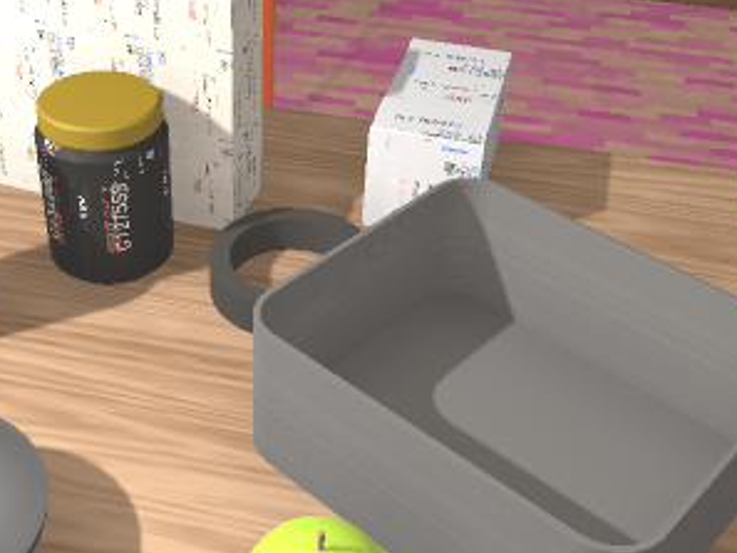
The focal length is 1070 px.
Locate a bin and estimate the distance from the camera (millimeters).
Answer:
(529, 400), 579 millimeters

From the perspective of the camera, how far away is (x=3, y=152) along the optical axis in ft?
2.273

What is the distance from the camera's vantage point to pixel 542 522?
16.31 inches

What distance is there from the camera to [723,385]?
0.557 meters

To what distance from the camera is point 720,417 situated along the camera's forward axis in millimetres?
567

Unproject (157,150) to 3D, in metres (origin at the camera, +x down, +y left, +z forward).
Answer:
(-0.072, 0.120, 0.596)

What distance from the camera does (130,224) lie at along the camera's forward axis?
0.607 m

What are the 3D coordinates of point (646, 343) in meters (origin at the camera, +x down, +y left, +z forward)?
(0.035, -0.144, 0.577)

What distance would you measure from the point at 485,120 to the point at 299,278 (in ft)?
0.687

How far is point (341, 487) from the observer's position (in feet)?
1.632

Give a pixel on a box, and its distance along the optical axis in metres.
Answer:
(75, 18), 0.619 metres

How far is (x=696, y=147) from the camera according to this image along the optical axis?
2.393m

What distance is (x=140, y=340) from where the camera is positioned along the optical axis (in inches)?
23.51
